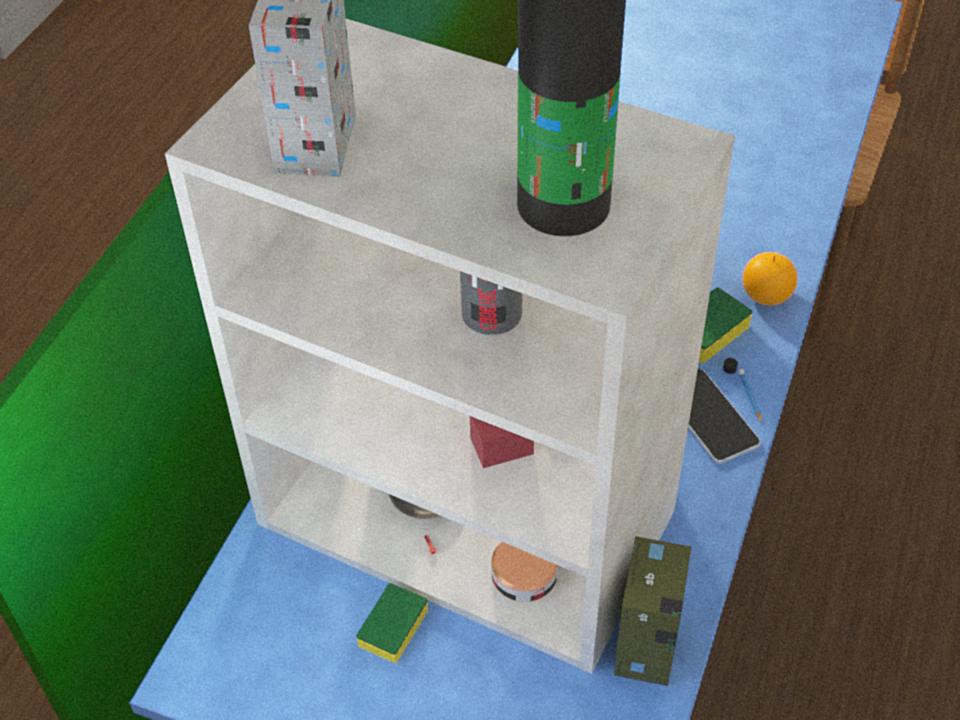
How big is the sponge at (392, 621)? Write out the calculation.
Real span ≈ 9.1 cm
Edges: (373, 653), (410, 591)
Apparent span = √((410 − 373)² + (653 − 591)²) = 72 px
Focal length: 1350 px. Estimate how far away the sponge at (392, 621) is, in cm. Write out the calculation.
Depth = focal length × real span ÷ apparent span = 1350 × 9.1 ÷ 72 = 170.6 cm
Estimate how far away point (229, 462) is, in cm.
202.0
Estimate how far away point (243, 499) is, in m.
2.109
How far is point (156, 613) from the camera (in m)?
1.915
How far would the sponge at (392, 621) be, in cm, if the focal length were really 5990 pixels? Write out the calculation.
Depth = focal length × real span ÷ apparent span = 5990 × 9.1 ÷ 72 = 757.1 cm
